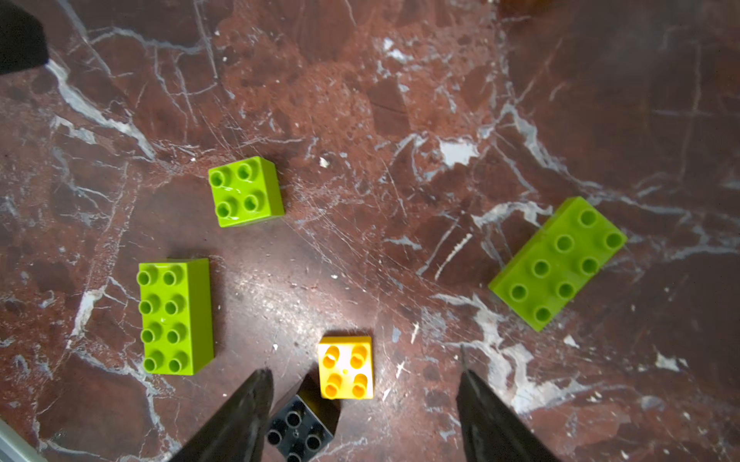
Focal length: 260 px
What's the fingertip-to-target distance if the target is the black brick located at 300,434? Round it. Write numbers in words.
nine centimetres
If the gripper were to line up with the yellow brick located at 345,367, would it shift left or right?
left
